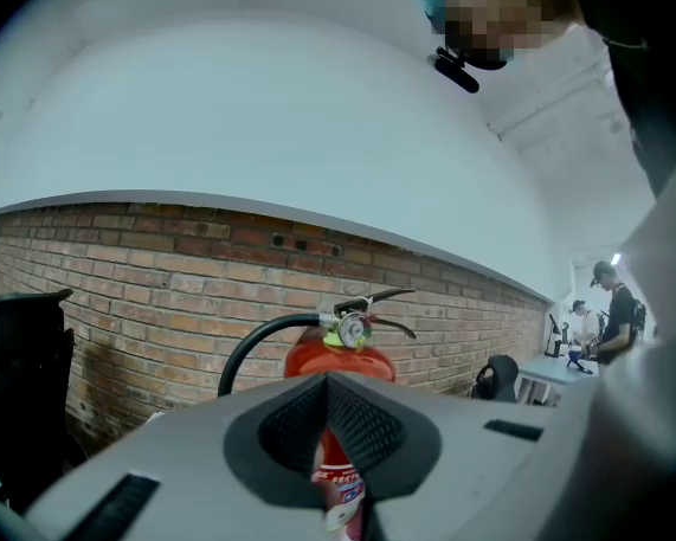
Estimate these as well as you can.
Now find how far the spot at pixel (x=227, y=310) is from the brick wall at pixel (x=160, y=298).

Approximately 228 millimeters.

Now find how far the spot at pixel (x=399, y=149) is from the spot at pixel (x=358, y=195).

Approximately 290 millimeters.

Now find how far the spot at pixel (x=361, y=248) is from the spot at pixel (x=203, y=277).

Approximately 538 millimeters.

